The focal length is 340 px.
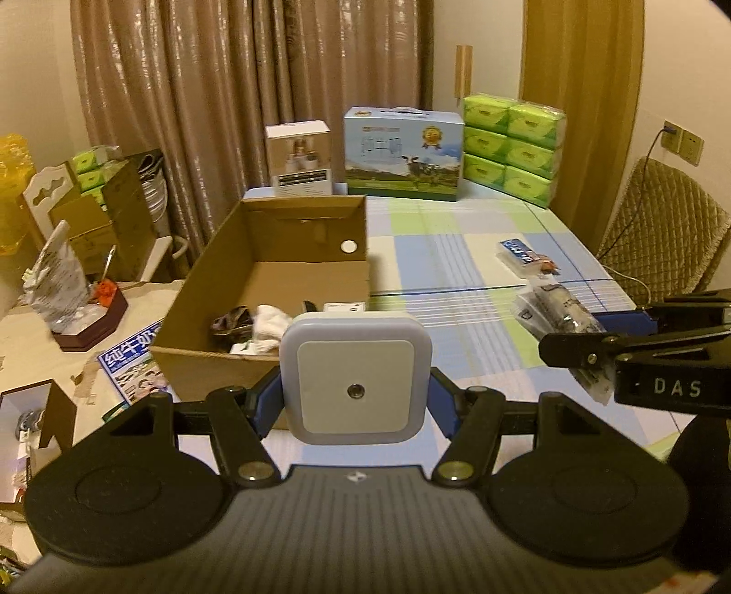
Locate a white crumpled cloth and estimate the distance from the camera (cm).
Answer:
(271, 320), 42.9 cm

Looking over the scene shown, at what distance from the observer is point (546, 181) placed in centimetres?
73.5

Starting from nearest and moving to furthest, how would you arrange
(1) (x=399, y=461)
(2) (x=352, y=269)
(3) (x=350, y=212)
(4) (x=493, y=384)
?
(1) (x=399, y=461)
(4) (x=493, y=384)
(3) (x=350, y=212)
(2) (x=352, y=269)

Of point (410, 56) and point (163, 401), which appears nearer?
point (163, 401)

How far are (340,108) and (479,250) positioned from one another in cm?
117.4

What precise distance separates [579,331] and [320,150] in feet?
2.181

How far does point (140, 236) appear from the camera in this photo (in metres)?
1.191

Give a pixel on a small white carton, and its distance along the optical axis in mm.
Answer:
(299, 157), 697 mm

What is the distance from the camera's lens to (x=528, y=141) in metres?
0.710

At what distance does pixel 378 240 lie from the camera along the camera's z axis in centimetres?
67.4

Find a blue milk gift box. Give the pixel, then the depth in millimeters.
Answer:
(402, 152), 741 millimeters

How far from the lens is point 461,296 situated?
539 millimetres

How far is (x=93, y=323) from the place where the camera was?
2.599 ft

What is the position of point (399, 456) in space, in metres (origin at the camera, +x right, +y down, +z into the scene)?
(0.046, 0.178, 0.337)

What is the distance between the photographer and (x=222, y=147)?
155.1 cm

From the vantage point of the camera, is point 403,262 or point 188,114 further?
point 188,114

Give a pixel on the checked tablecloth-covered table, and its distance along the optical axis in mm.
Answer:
(457, 255), 630 mm

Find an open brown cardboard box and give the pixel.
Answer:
(292,255)

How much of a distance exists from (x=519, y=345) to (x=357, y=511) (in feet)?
1.544

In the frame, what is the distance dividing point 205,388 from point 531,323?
297 millimetres

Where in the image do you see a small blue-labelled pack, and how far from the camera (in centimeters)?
[518,254], 57.5 centimeters

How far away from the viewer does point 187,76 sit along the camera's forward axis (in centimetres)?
123.4

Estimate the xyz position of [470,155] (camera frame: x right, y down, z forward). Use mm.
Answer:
(316, -375, 856)
